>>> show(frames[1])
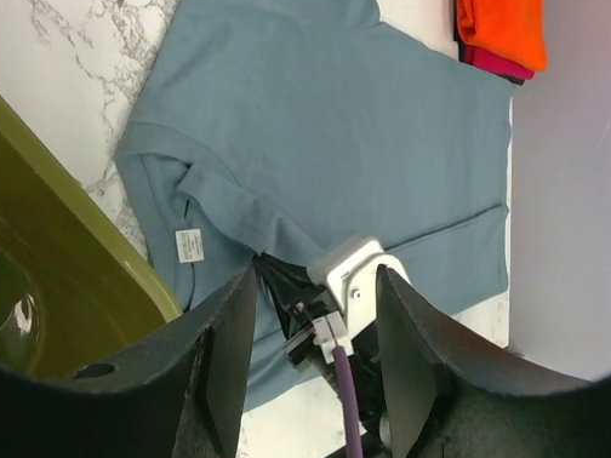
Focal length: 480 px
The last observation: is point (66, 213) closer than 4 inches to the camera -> no
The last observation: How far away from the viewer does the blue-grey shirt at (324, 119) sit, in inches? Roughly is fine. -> 20
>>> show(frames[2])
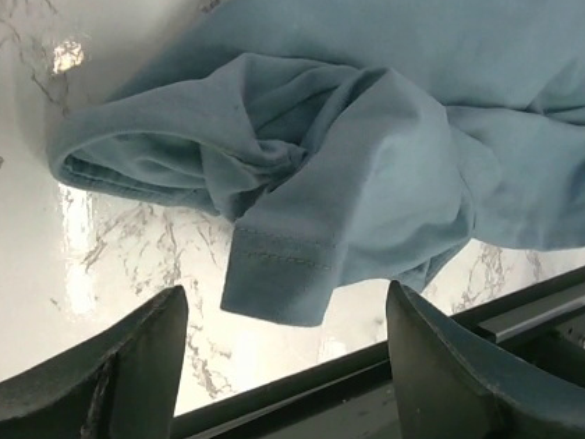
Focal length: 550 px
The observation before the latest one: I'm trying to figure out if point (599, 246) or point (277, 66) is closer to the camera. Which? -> point (277, 66)
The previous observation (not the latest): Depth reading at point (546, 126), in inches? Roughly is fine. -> 34
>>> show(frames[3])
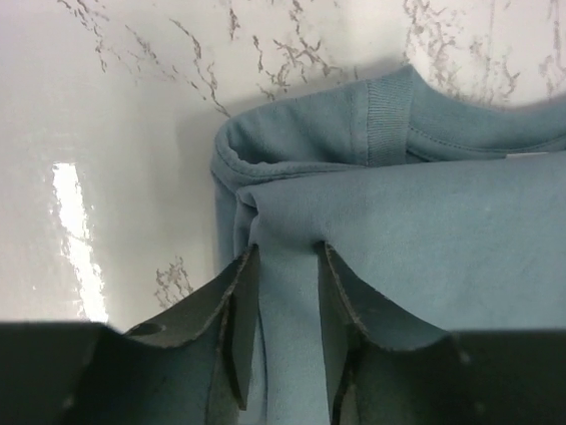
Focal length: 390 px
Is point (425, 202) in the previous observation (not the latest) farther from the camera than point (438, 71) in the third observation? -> yes
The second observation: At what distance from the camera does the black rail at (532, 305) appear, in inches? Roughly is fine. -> 20
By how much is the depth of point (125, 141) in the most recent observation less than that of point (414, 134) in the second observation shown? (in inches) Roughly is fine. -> 2
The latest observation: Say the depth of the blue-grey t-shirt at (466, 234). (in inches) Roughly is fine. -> 7
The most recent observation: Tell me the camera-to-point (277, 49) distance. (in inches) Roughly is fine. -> 6
